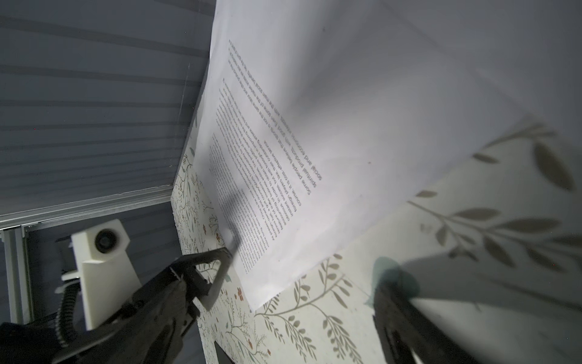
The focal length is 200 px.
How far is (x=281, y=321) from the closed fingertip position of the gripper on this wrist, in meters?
0.110

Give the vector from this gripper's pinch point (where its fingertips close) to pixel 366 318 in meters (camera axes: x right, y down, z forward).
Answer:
(0.044, 0.017, 0.010)

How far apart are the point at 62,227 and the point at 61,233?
0.016 metres

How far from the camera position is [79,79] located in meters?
0.239

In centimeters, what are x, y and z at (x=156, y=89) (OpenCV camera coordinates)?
(-17.9, -11.9, 29.4)

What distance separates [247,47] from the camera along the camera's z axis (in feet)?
0.502

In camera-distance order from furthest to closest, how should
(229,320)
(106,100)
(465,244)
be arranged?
1. (229,320)
2. (106,100)
3. (465,244)

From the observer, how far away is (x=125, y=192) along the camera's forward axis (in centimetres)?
64.5

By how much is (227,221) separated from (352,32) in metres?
0.223

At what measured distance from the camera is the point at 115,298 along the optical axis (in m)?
0.197

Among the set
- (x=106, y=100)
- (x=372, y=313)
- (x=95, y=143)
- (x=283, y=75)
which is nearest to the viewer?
(x=372, y=313)

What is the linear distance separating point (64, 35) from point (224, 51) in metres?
0.154

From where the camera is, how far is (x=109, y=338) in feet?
0.199

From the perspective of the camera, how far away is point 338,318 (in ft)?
0.395

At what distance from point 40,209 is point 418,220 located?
0.842m

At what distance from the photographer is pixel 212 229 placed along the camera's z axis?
1.056 ft

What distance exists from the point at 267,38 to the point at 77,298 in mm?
289

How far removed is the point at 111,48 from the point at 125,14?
1.84 inches

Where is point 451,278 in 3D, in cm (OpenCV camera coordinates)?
(5.9, 3.3, 7.1)

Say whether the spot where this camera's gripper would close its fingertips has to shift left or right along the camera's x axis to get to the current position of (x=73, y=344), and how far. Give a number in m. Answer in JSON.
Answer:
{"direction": "left", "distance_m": 0.139}

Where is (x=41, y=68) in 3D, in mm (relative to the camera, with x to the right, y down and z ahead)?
(-251, -107, 214)

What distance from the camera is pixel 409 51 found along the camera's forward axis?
2.75 inches

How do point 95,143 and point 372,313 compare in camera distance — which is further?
point 95,143

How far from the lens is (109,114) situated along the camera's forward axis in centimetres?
30.8

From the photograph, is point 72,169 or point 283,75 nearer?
point 283,75

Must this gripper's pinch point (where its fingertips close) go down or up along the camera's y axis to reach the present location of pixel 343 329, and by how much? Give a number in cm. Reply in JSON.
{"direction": "down", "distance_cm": 3.2}

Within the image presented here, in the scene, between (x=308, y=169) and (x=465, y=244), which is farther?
(x=308, y=169)
